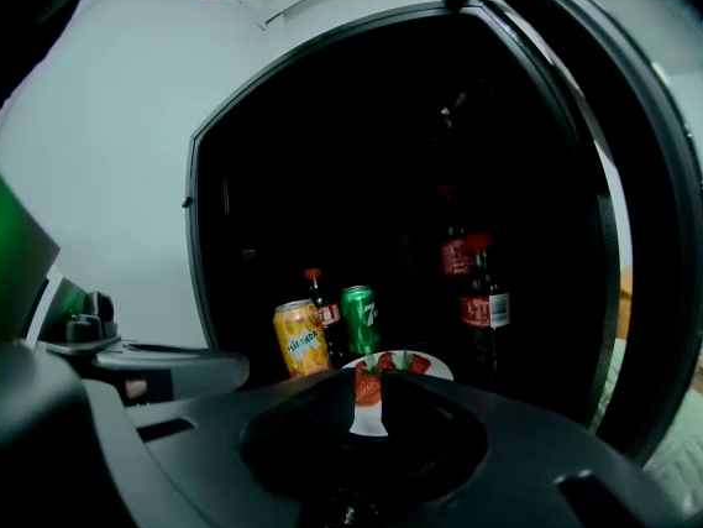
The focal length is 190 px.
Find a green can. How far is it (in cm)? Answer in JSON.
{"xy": [361, 318], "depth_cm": 30.2}
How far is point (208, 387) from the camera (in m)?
0.09
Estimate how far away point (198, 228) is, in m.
0.16
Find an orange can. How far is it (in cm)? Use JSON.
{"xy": [300, 338], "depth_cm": 22.4}
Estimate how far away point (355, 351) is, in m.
0.31
